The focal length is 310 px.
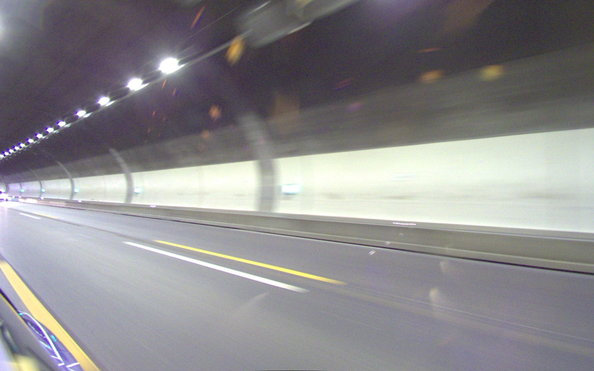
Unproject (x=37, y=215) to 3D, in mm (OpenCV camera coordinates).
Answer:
(-11422, 1378, 13858)

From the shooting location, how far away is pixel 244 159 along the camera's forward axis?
19082 millimetres

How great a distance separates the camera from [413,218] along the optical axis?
6.91m

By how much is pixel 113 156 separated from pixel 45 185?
35.0 meters

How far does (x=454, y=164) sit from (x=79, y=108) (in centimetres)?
2776

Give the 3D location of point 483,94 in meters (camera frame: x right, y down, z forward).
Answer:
(6.25, -2.87, 10.11)

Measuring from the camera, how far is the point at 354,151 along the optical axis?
14.0m

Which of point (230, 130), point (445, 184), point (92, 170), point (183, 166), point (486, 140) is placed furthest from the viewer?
point (92, 170)

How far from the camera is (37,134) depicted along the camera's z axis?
3652cm

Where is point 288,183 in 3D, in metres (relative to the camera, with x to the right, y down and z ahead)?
(-0.23, -0.06, 16.79)

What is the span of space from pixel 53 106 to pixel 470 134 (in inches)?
1251

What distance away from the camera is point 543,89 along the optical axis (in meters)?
9.19

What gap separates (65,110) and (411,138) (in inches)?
1154

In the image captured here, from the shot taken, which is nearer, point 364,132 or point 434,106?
point 434,106

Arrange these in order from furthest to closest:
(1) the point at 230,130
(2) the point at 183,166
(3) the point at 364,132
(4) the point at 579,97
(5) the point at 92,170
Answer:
(5) the point at 92,170 > (2) the point at 183,166 > (1) the point at 230,130 > (3) the point at 364,132 > (4) the point at 579,97

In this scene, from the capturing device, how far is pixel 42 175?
2206 inches

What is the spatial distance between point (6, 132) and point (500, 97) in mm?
52054

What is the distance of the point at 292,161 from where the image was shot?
1655cm

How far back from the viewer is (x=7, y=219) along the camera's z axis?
13.1 meters

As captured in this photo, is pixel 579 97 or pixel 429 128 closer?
pixel 579 97

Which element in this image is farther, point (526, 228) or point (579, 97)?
point (579, 97)

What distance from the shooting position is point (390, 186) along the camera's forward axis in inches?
508

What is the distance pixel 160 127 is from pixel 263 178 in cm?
1002
